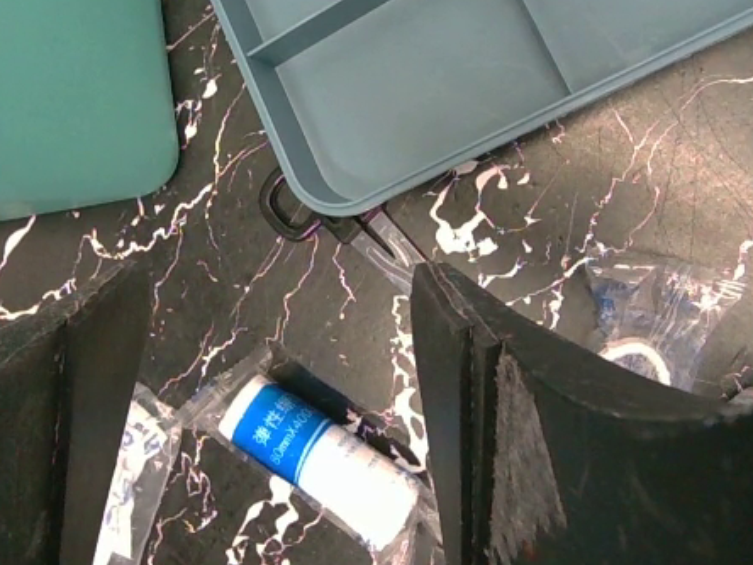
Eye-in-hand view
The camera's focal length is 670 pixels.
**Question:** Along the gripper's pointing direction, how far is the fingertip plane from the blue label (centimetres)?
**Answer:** Around 1.8 cm.

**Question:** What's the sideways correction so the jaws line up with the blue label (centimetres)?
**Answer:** Left 0.7 cm.

